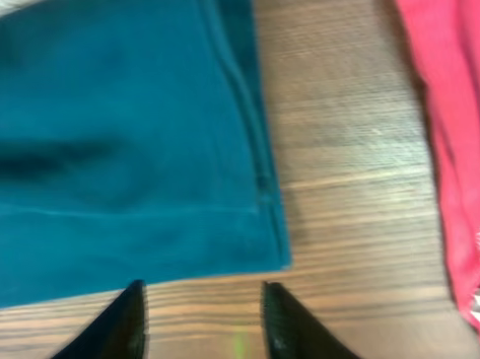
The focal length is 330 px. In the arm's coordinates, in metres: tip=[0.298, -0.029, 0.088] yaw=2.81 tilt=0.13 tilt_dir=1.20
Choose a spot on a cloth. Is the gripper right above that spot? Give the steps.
Cloth: pixel (83, 175)
Going straight down, the gripper lands at: (213, 144)
Gap right in the picture ≈ -0.076 m
Gap up in the picture ≈ -0.021 m
Picture right, in the arm's axes = (cos(yaw), sin(yaw)) = (cos(2.81), sin(2.81)) = (-0.946, 0.326)
Picture up, in the arm's axes = (-sin(yaw), cos(yaw)) = (-0.326, -0.946)
Move = gap right * picture right + gap up * picture up = -0.076 * (-0.946, 0.326) + (-0.021) * (-0.326, -0.946) = (0.079, -0.005) m
Goal = tip + move = (0.298, -0.029) + (0.079, -0.005) = (0.377, -0.034) m
Distance to move = sqrt(0.079^2 + (-0.005)^2) = 0.079 m
Lined up (within 0.02 m)? 0.079 >= 0.02, so no
